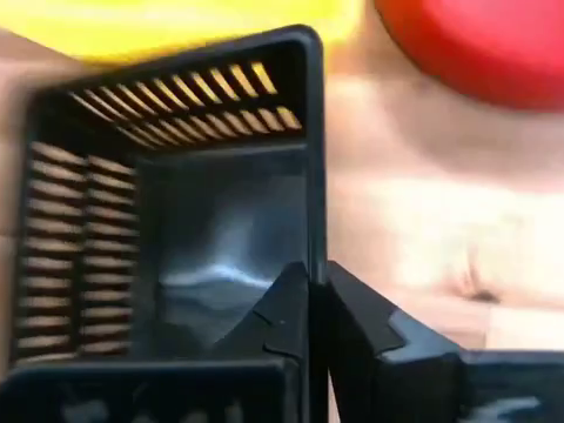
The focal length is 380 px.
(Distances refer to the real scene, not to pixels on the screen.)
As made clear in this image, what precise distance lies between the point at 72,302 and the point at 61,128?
70 mm

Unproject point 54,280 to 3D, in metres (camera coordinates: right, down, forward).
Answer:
(-0.087, 0.026, 0.145)

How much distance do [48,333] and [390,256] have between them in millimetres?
138

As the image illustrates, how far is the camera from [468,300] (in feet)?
0.514

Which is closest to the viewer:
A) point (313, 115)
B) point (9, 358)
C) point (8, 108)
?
point (313, 115)

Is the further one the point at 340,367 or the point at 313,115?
the point at 313,115

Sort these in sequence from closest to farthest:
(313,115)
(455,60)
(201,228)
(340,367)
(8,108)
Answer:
(340,367)
(313,115)
(455,60)
(201,228)
(8,108)

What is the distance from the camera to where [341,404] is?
0.267 ft

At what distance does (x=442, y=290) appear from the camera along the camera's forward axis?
0.159 m

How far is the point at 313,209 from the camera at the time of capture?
0.102 m

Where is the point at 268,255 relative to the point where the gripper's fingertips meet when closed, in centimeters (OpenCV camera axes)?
(-1.5, 0.0, 5.3)

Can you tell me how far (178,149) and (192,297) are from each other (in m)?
0.067

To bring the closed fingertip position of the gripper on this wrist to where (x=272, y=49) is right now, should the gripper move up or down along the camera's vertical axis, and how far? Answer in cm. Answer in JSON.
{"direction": "up", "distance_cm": 6.9}

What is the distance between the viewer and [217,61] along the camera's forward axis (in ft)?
0.411

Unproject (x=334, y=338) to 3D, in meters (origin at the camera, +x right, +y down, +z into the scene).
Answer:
(0.012, 0.028, 0.085)

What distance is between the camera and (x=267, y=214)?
16.4 cm

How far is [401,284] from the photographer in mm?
162

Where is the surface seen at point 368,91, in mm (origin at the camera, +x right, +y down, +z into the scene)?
(39, -55, 174)

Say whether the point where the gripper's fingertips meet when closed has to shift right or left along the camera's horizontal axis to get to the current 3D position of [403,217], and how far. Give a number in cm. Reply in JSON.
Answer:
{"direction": "right", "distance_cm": 4.3}

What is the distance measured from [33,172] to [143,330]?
3.12 inches

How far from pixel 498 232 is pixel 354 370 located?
0.118m

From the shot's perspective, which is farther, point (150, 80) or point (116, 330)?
point (116, 330)

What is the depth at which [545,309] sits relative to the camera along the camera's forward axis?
0.499 ft

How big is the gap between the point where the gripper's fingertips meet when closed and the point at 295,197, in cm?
5.8

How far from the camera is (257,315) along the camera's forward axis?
7.2 centimetres

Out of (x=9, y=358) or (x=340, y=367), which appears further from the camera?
(x=9, y=358)

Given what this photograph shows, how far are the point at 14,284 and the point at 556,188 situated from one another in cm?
21.1
